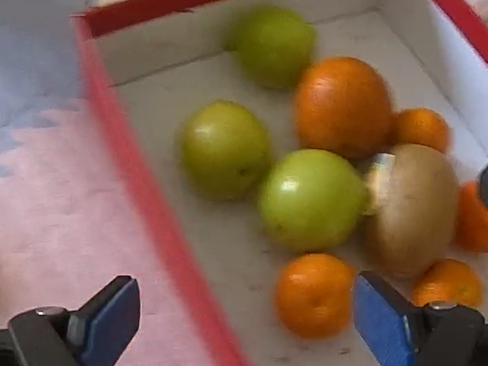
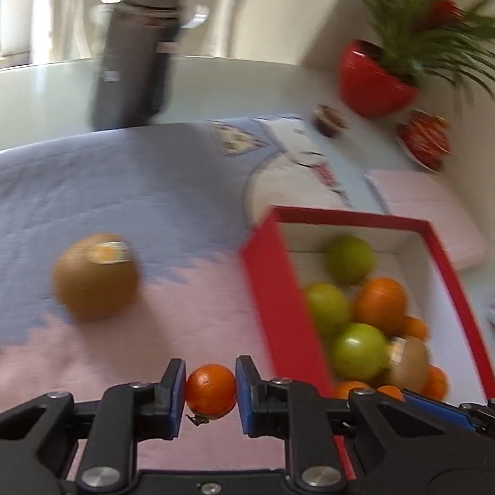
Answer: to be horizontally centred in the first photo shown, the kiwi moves left.
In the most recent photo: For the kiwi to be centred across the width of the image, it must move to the right.
